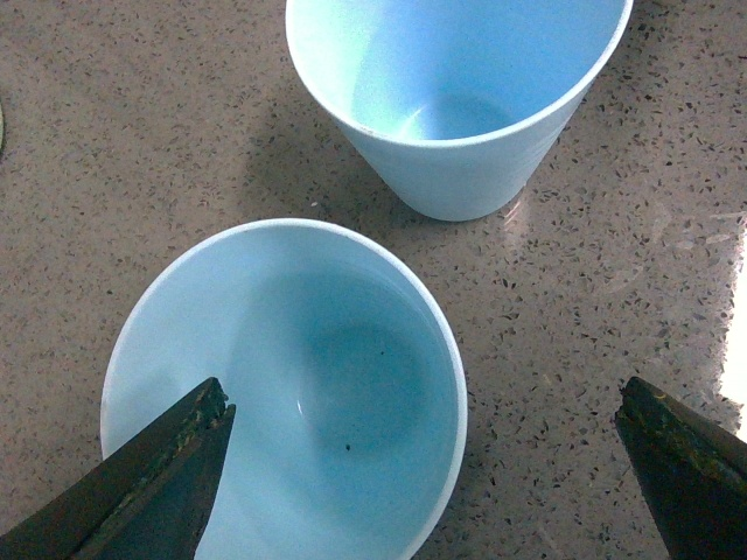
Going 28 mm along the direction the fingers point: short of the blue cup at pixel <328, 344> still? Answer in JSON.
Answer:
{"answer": true}
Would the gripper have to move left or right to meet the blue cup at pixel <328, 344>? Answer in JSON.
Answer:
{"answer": "left"}
